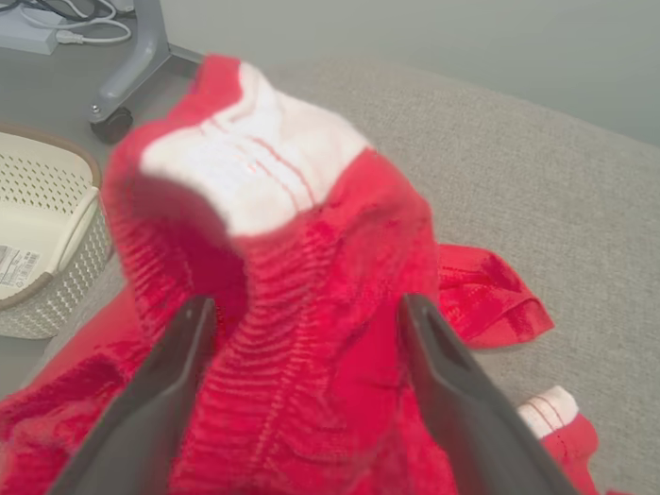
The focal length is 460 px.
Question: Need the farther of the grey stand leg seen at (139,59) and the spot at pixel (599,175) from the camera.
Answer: the grey stand leg seen at (139,59)

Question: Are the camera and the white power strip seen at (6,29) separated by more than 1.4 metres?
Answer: no

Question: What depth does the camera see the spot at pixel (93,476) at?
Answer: 0.060 metres

